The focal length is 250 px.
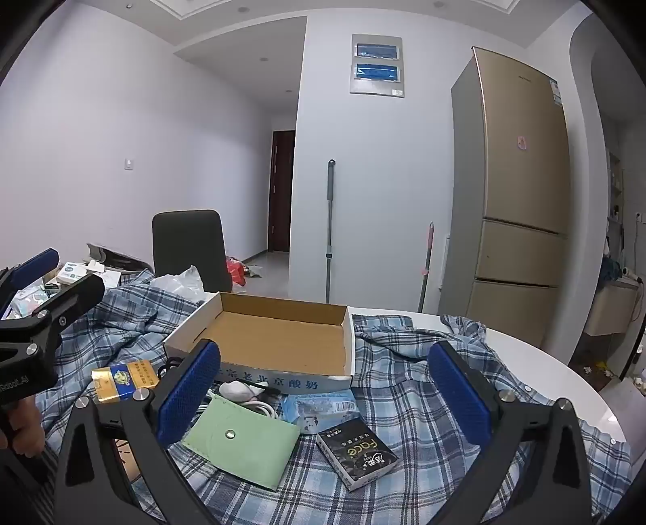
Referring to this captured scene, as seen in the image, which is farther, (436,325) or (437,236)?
(437,236)

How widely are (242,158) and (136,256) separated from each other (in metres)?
2.067

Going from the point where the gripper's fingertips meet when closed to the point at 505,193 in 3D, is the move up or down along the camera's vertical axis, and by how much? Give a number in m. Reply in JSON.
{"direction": "up", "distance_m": 0.344}

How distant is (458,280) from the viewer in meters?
1.095

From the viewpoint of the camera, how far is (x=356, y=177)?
1340 millimetres

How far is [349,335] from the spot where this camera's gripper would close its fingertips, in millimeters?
234

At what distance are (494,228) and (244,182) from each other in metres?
3.180

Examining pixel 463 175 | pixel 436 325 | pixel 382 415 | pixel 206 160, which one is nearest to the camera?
pixel 382 415

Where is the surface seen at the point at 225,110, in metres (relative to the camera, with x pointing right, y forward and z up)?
(-1.164, 2.375, 1.912)

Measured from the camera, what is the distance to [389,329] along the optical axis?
43.3cm

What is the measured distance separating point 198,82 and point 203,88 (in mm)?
102

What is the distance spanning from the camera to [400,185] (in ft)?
4.274

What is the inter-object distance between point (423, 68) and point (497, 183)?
0.960 metres

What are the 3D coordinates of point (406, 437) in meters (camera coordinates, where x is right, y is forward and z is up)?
(0.083, 0.193, -0.166)

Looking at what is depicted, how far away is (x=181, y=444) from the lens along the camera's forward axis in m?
0.163

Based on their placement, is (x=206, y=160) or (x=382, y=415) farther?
(x=206, y=160)

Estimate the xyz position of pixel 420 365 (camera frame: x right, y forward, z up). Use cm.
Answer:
(13.7, 30.7, -13.3)

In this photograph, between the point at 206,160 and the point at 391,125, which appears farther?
the point at 206,160

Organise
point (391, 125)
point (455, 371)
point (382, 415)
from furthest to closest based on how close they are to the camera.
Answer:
point (391, 125) > point (382, 415) > point (455, 371)

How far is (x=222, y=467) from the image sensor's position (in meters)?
0.149

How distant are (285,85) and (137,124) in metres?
1.994

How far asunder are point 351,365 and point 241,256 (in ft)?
11.124

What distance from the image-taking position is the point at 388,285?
1449mm

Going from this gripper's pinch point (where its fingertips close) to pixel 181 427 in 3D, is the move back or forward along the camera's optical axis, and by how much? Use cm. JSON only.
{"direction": "back", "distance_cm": 6.5}

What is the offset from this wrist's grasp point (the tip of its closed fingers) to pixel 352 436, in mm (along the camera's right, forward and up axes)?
(27, 58, -114)

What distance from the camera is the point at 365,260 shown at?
144.0 cm

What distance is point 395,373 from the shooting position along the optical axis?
12.39 inches
